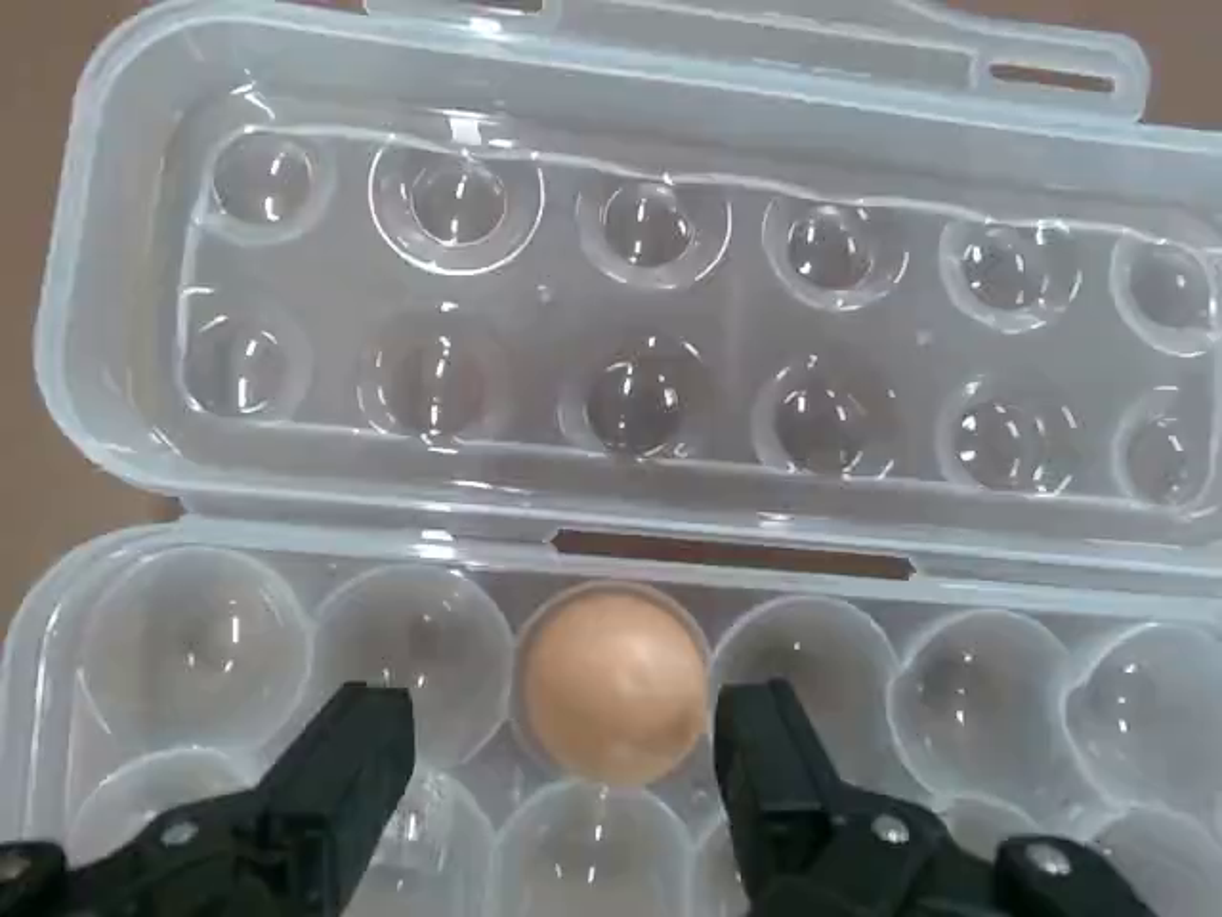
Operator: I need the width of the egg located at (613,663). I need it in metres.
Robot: 0.042 m
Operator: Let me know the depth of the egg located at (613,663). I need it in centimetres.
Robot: 16.1 cm
